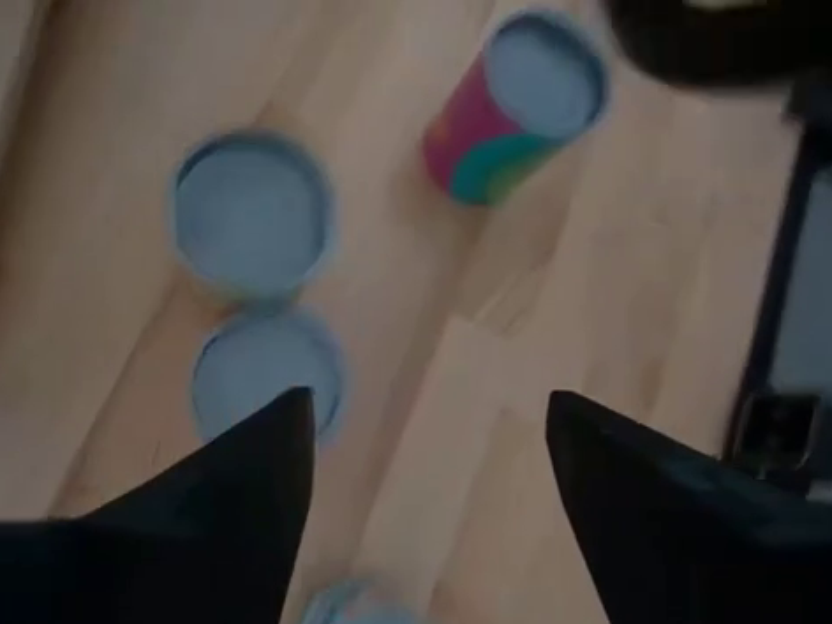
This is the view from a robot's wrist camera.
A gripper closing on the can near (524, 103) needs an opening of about 6cm.
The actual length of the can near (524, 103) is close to 10cm.
